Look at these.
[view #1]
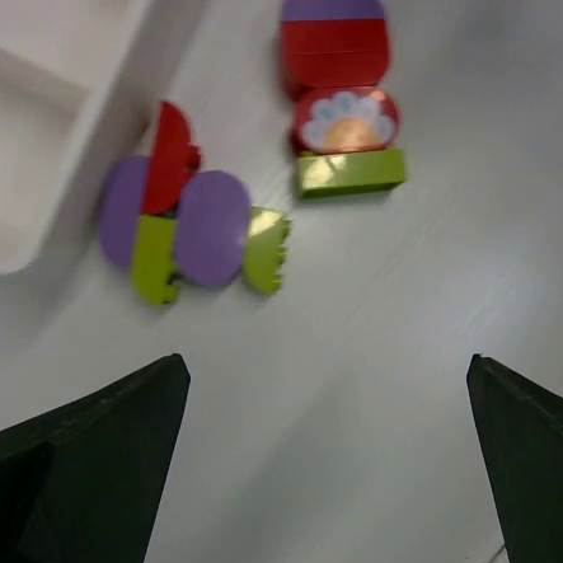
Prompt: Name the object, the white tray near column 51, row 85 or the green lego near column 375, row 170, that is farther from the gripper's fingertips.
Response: The white tray.

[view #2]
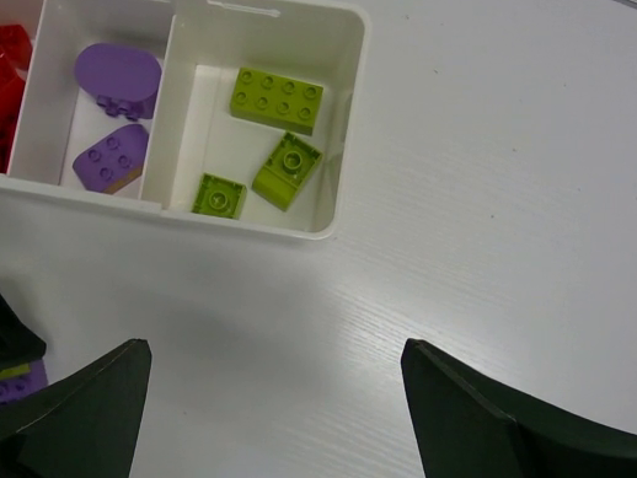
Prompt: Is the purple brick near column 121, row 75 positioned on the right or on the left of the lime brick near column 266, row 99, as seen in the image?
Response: Left.

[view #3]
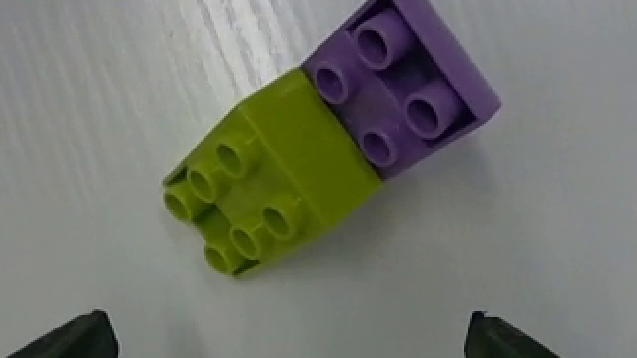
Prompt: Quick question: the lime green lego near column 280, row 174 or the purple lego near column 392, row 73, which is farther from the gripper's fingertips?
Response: The purple lego.

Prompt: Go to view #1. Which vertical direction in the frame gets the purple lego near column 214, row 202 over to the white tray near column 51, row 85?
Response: Up.

